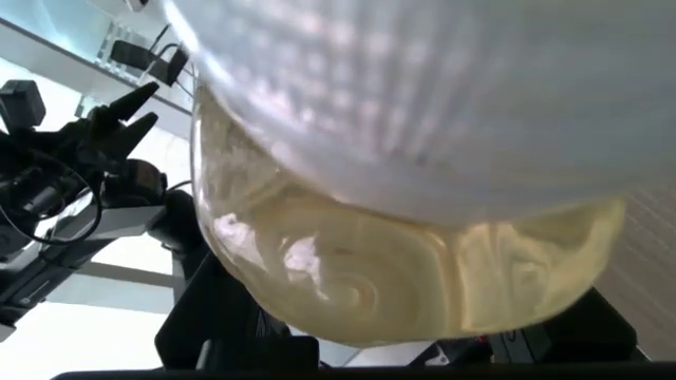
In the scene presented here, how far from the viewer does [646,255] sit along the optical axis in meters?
0.27

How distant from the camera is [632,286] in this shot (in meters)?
0.27

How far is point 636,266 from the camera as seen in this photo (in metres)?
0.27

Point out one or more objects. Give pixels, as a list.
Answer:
- bottle [401,263]

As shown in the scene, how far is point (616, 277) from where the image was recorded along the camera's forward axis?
0.908 feet

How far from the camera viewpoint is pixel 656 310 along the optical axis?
25.6cm

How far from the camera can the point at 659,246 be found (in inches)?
10.50

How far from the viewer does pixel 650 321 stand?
10.00 inches

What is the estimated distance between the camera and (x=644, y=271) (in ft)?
0.88
